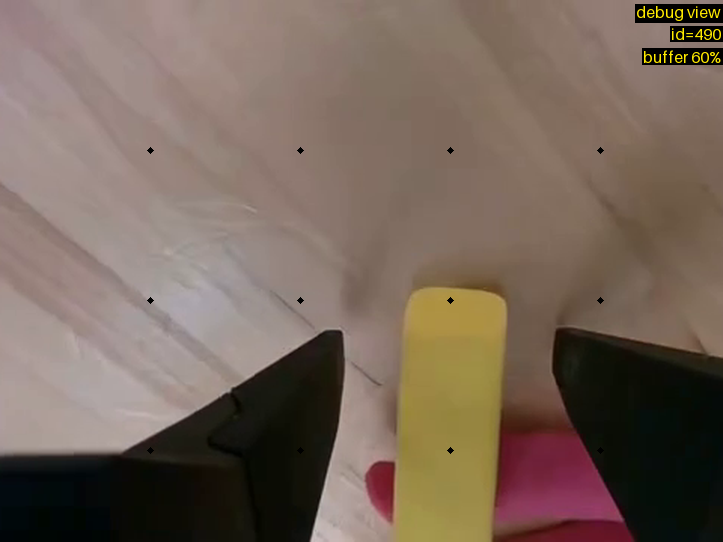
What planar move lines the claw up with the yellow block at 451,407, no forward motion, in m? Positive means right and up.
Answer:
(-0.002, -0.005)
